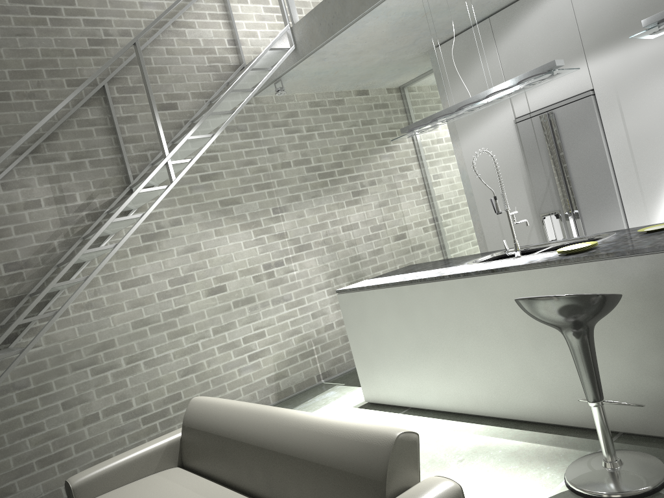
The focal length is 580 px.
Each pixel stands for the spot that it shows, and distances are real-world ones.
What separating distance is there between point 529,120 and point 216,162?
2905 millimetres

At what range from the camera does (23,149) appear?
4.52 metres

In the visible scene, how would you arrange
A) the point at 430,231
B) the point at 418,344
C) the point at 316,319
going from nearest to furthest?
the point at 418,344 → the point at 316,319 → the point at 430,231

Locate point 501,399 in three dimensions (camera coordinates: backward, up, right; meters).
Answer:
(-3.63, -0.95, 1.07)

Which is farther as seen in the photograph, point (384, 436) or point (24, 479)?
point (24, 479)

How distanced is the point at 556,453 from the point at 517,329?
0.72m

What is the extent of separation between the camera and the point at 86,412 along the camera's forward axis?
4.53 meters

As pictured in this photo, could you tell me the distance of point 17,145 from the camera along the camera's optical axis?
3662mm

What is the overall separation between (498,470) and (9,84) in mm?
4472

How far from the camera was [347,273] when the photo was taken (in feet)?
20.5

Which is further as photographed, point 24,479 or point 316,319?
point 316,319

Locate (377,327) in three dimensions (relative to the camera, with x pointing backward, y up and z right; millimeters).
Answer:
(-4438, -603, 348)

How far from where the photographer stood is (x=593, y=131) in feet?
15.4

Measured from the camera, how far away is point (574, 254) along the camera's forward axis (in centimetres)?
315

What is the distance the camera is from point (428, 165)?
7.03 metres

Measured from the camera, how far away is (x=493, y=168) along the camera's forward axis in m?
5.55

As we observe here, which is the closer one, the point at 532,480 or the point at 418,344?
the point at 532,480

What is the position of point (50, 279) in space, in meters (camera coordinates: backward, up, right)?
(-4.51, -0.24, -2.21)

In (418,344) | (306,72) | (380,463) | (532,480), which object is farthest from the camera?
(306,72)

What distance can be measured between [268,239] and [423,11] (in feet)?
8.26

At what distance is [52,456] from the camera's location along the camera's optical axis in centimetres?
435

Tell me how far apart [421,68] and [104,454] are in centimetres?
502

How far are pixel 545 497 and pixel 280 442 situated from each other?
1.26m
